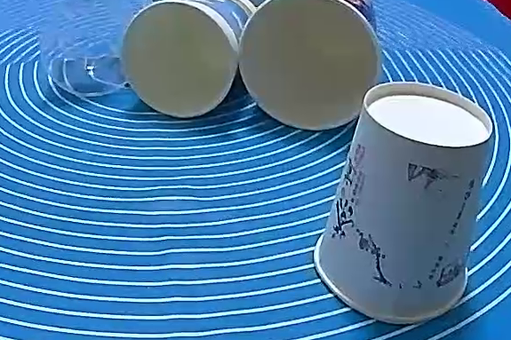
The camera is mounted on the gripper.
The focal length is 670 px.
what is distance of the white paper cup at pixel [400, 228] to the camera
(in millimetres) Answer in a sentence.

From where the picture was taken, the white paper cup at pixel [400, 228] is about 241 millimetres away.

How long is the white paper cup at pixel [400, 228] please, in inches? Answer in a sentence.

The estimated length of the white paper cup at pixel [400, 228] is 4 inches.

